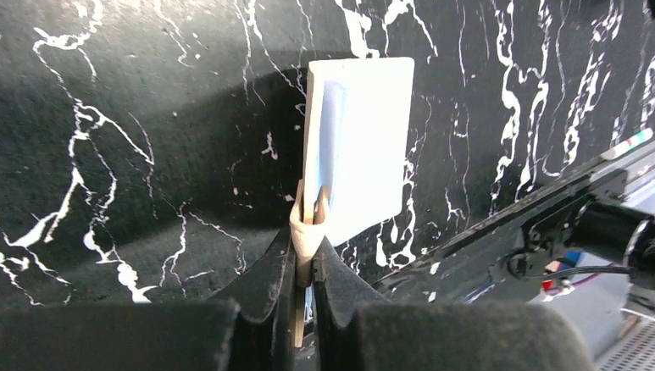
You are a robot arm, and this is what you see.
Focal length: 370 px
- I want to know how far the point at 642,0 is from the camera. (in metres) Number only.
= 0.377
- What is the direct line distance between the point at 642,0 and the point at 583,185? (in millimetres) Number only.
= 191
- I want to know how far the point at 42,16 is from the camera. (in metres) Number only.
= 0.137
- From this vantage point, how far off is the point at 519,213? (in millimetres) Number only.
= 374
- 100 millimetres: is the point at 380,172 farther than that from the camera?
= yes
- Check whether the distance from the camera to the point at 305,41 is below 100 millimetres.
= no
